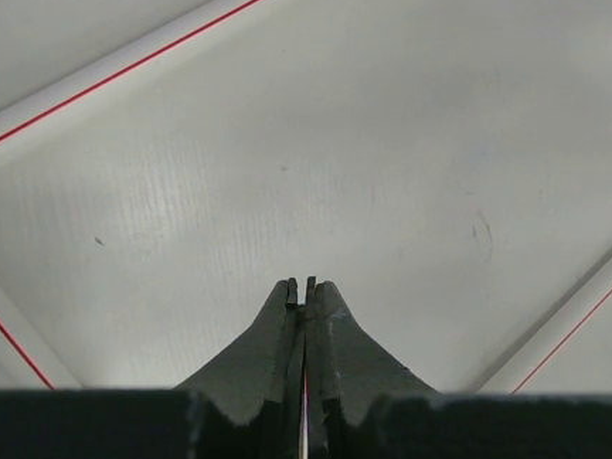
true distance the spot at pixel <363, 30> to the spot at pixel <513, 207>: 8.1 inches
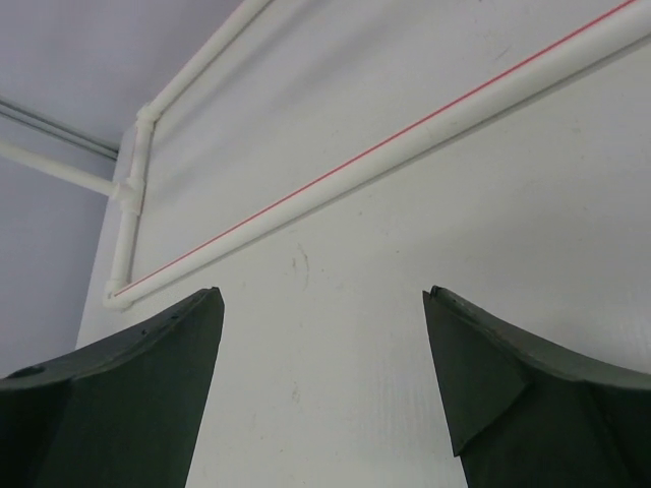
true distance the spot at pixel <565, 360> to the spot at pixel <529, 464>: 0.8 inches
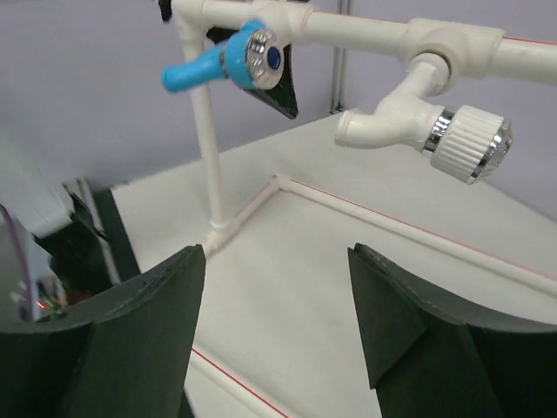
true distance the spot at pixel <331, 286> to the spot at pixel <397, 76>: 22.7 inches
